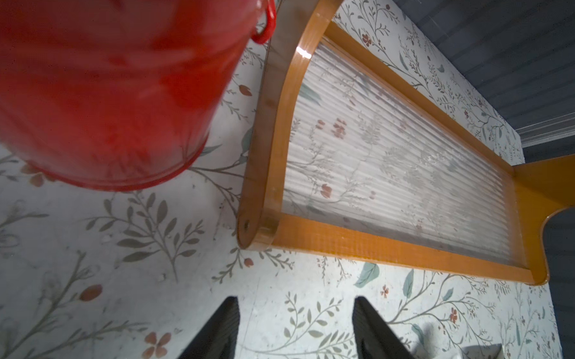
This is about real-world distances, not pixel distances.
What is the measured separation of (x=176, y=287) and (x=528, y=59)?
0.645 meters

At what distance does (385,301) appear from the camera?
0.633 ft

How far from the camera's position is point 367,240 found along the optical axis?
0.163 m

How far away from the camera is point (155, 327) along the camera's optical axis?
110mm

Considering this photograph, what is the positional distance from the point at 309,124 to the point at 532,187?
43.5 centimetres

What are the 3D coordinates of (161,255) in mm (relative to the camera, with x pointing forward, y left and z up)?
(118, 67, -38)

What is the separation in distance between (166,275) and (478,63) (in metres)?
0.589

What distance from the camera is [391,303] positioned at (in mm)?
195

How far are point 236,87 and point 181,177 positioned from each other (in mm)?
73

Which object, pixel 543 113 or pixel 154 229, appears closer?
pixel 154 229

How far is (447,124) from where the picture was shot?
0.300 meters

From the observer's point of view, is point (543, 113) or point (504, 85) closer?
point (504, 85)

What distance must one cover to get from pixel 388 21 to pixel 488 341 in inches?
16.58

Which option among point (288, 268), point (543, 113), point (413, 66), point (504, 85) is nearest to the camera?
point (288, 268)

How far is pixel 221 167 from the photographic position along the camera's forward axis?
0.143 metres

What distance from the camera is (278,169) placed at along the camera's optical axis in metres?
0.117

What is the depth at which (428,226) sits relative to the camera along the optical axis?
9.77 inches

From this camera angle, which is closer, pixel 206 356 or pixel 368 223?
pixel 206 356

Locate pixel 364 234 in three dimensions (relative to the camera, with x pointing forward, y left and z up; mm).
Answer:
(163, -59, -39)

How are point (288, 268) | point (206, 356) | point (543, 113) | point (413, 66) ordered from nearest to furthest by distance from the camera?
point (206, 356) < point (288, 268) < point (413, 66) < point (543, 113)

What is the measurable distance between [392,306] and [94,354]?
212mm

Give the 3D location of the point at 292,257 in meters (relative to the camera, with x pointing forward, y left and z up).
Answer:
(0.156, -0.004, -0.053)

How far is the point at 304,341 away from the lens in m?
0.147
